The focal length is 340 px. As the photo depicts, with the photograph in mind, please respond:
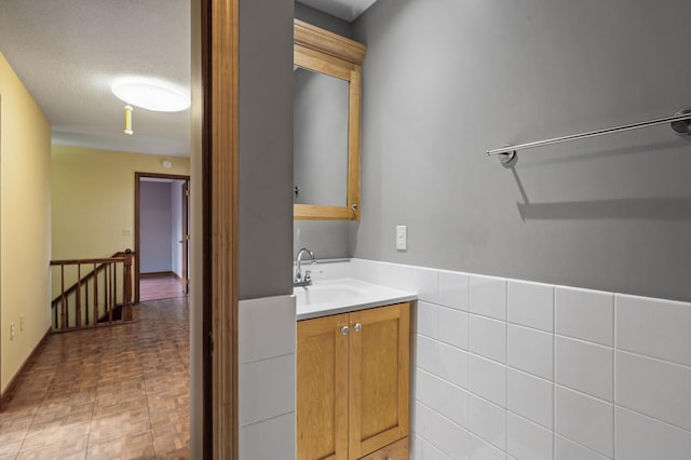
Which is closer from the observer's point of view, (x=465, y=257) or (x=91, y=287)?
(x=465, y=257)

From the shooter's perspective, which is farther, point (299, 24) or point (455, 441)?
point (299, 24)

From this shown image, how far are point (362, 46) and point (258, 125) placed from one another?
58.0 inches

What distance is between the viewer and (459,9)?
1561 mm

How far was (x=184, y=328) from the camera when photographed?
398 cm

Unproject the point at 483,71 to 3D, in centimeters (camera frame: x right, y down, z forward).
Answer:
(59, -68, 146)

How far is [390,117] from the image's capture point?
194 centimetres

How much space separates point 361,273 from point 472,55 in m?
1.31

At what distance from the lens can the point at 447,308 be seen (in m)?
1.58

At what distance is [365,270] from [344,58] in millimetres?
1310

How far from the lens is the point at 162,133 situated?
4.31 metres

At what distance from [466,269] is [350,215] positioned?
85cm

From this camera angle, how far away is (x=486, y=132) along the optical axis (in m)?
1.45

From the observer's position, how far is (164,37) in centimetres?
216

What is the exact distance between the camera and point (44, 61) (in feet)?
7.99

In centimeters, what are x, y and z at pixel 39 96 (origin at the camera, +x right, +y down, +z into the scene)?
(-279, -122, 310)

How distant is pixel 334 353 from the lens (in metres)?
1.47

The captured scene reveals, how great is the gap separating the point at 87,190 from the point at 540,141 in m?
6.02

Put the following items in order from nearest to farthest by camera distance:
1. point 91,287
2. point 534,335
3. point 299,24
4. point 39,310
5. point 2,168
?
point 534,335 < point 299,24 < point 2,168 < point 39,310 < point 91,287

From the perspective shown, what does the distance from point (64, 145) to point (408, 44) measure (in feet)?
17.8

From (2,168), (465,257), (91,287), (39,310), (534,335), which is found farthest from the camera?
(91,287)

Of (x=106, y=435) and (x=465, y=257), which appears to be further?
(x=106, y=435)

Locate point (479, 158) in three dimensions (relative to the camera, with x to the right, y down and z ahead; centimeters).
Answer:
(58, -31, 148)
